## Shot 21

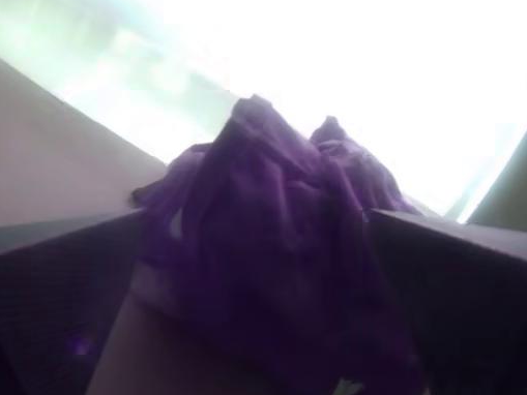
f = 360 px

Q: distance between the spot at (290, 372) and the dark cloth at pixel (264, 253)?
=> They're about 115mm apart.
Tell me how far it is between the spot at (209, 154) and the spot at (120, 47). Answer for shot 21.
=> Best guess: 504mm.
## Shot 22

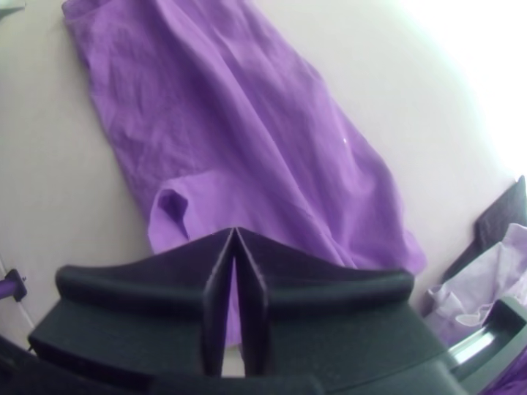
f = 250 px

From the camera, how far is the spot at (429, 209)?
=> It's about 242mm away.
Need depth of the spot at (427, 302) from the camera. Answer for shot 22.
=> The depth is 245mm.
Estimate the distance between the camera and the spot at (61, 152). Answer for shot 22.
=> It's roughly 230mm from the lens.
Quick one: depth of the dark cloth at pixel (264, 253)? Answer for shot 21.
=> Its depth is about 211mm.
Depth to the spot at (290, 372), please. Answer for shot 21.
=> Roughly 255mm.
